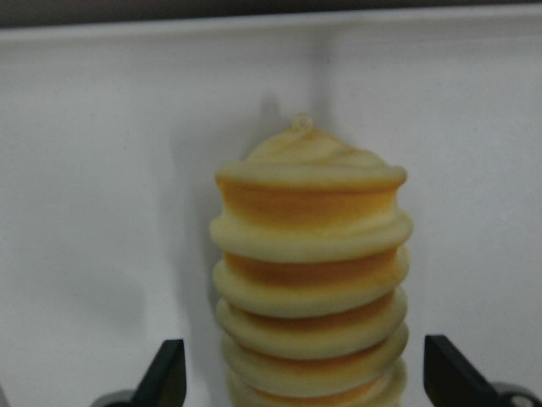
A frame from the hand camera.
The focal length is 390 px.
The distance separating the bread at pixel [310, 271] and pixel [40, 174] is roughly 3.8 inches.
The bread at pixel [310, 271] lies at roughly 4.2 inches from the camera.
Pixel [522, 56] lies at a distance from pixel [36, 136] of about 6.4 inches.
